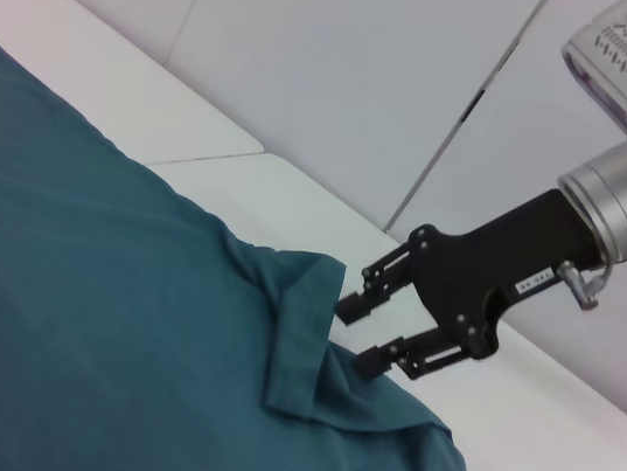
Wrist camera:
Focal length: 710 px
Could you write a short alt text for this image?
A black two-fingered robot gripper hovers over a folded edge of teal cloth on a white surface.
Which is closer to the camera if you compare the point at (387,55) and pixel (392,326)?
pixel (392,326)
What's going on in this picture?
A robot arm with a black gripper is positioned at the folded edge of a dark teal fabric lying on a white surface, with pale grey panels behind it.
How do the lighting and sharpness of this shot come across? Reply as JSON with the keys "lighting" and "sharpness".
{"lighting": "even and diffuse", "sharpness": "slightly soft"}
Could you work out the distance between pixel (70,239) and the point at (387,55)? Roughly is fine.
49 cm
